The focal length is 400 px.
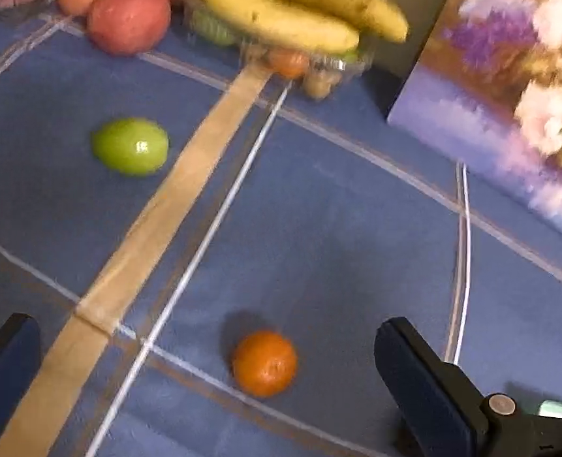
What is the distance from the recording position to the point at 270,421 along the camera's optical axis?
0.206m

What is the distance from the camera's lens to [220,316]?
22.7cm

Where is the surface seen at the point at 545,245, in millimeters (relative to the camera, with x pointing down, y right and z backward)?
(24, 296, -374)

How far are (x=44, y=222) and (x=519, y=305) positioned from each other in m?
0.383

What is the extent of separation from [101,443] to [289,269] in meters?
0.155

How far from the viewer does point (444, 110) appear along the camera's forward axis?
1.172 feet

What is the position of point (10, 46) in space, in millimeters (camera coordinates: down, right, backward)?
(-170, -246, -281)

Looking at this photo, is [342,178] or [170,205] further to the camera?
[342,178]

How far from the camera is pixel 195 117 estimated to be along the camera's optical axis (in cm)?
30.0

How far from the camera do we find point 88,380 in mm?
183

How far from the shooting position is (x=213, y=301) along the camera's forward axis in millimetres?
231

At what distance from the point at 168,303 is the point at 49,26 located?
0.997 ft

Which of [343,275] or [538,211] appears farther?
[538,211]

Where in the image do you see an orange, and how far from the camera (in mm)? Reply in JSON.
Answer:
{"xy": [264, 363], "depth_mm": 198}

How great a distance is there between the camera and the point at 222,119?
1.005ft

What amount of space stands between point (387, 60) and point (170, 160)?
0.987 feet

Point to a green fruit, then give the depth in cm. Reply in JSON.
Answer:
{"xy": [130, 146], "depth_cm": 23.6}

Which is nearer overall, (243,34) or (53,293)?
(53,293)

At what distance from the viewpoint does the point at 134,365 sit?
0.643ft
